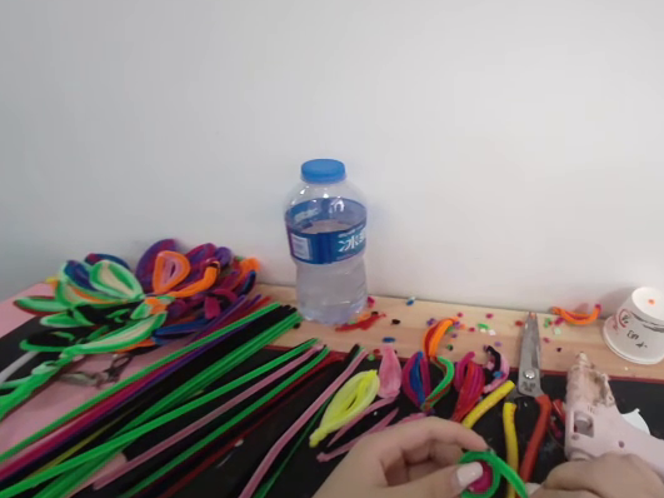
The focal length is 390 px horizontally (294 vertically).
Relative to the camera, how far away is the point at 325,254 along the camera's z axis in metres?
0.369

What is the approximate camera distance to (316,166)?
32.4 centimetres

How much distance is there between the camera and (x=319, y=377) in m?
0.415

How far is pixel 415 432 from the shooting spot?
304mm

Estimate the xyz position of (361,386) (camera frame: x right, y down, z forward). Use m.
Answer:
(0.032, 0.149, 0.397)

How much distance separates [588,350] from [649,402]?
0.076 m

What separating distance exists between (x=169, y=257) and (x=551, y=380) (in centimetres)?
40.9

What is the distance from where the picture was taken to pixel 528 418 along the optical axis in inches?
13.66

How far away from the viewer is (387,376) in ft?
1.304

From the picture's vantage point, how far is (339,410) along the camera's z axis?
1.263 ft

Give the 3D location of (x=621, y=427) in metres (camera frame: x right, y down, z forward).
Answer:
(0.215, 0.188, 0.295)

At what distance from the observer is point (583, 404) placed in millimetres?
316

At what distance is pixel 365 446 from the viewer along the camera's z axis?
0.306 m

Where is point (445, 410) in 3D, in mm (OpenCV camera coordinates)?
(98, 179, 376)
